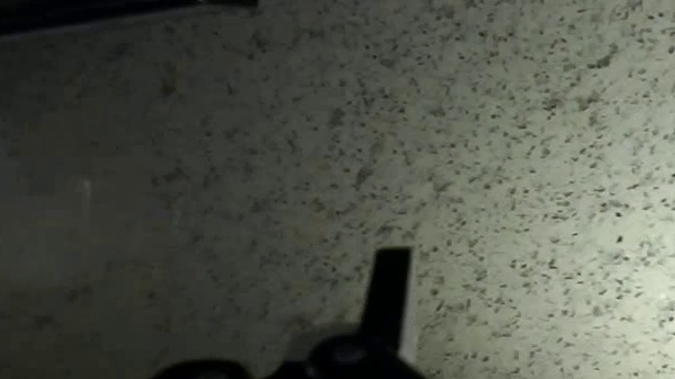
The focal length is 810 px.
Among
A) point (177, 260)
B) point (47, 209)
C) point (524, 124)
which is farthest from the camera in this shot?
point (47, 209)

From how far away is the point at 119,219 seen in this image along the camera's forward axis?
1.704 feet

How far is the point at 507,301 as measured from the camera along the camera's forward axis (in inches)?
16.66

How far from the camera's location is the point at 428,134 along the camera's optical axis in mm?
442

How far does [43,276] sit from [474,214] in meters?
0.280

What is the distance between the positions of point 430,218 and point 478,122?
0.193 feet

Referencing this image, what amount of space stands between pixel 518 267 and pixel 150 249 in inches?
8.87

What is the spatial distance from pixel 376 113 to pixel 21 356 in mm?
279

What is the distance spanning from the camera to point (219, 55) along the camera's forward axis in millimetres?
493

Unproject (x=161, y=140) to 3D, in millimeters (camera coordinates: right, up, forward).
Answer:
(-103, 29, 508)

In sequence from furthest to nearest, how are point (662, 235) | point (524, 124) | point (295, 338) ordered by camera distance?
point (295, 338) → point (524, 124) → point (662, 235)

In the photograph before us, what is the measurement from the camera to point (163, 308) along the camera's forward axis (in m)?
0.507

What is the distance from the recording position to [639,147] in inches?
15.62

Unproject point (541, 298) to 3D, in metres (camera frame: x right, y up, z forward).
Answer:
(0.108, -0.058, 0.416)

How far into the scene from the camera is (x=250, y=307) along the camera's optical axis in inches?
19.05

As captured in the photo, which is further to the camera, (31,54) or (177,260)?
(31,54)

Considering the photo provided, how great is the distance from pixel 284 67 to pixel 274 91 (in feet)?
0.049

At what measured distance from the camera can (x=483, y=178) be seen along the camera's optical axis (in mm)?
430

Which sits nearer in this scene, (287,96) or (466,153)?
(466,153)

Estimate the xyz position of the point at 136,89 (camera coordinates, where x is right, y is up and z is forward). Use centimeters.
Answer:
(-11.8, 6.0, 51.5)

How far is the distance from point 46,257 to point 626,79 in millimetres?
369

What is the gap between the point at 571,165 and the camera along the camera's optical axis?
0.411 m

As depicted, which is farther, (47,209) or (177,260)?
(47,209)
